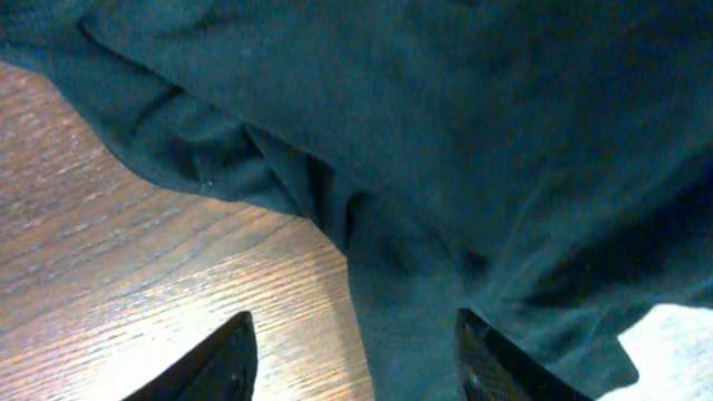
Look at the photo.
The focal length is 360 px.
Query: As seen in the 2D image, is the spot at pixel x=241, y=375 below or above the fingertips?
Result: Below.
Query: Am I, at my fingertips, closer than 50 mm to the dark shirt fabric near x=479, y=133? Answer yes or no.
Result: No.
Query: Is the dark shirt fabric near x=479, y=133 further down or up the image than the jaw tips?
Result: Up.
